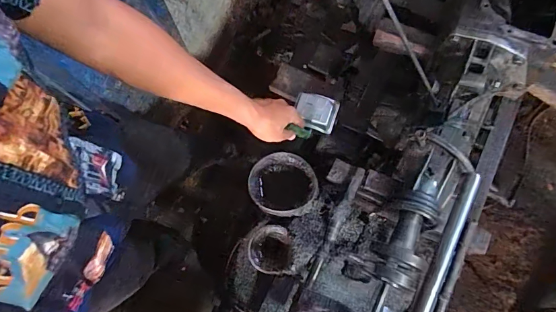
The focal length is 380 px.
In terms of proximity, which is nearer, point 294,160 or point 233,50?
point 294,160

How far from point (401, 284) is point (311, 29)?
1.202 m

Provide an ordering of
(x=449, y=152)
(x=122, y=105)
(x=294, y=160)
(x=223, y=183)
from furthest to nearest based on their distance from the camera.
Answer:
1. (x=223, y=183)
2. (x=122, y=105)
3. (x=294, y=160)
4. (x=449, y=152)

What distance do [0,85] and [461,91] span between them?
599 mm

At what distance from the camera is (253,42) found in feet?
4.917

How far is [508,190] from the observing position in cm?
116.5

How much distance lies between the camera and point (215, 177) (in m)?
1.398

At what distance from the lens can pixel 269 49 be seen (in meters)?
1.501

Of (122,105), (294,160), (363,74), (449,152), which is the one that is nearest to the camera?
(449,152)

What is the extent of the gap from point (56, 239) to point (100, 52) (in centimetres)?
19.3

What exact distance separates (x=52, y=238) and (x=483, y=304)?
1.333 m

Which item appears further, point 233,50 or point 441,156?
point 233,50

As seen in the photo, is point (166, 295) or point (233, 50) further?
point (233, 50)

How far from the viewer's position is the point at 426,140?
58.9 centimetres

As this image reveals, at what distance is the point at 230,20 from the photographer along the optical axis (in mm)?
1398

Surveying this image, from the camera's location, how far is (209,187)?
1.392 meters

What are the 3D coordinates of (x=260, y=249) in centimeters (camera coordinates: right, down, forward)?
(-3.3, 17.3, 69.8)

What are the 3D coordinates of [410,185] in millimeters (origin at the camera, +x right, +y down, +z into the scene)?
(214, 48, 604)

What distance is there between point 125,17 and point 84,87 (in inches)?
21.54

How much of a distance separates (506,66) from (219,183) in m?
1.005

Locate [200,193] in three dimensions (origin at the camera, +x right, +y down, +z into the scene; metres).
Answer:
(-0.284, 0.138, 1.384)

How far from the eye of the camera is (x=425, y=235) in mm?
690

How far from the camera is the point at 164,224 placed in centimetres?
132.6
